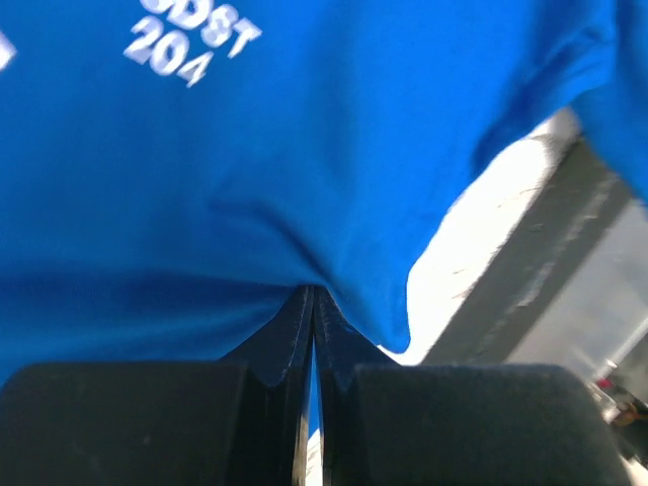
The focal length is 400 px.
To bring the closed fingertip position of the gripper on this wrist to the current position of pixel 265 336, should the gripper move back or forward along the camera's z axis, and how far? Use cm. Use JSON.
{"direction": "back", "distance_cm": 5.5}

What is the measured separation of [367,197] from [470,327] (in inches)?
5.85

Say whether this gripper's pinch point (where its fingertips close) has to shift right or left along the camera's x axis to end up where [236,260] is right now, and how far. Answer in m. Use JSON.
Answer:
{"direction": "left", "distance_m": 0.024}

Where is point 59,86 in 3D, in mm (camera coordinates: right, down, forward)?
(-53, -33, 80)

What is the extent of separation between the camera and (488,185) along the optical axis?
179mm

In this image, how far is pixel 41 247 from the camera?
94mm

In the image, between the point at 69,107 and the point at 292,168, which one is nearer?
the point at 69,107

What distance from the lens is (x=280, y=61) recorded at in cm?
10.2

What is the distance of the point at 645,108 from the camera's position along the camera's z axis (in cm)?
17.5

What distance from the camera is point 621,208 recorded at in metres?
0.277

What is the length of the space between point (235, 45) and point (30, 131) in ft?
0.159

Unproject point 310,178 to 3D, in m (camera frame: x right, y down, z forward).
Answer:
(-0.002, -0.021, 0.126)

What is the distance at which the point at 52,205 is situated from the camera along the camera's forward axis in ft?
0.298

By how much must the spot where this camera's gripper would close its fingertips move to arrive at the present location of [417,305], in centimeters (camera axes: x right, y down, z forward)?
(5.3, 1.2, 5.2)

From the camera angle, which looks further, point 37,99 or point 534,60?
point 534,60

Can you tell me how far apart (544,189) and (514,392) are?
0.687ft

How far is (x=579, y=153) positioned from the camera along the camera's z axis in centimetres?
20.8

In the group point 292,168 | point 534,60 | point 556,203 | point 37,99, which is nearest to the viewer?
point 37,99

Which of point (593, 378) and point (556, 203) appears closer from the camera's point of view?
point (556, 203)

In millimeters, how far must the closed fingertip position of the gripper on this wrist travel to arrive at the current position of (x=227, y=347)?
36

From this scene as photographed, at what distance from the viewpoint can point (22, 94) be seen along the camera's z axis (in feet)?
0.256

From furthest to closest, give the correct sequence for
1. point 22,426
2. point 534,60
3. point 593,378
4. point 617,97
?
1. point 593,378
2. point 617,97
3. point 534,60
4. point 22,426

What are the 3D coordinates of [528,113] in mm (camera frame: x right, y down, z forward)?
(86, -54, 160)

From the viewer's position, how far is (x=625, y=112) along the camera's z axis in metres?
0.179

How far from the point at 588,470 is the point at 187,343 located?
4.83 inches

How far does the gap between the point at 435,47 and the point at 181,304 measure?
0.377ft

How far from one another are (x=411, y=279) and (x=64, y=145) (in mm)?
147
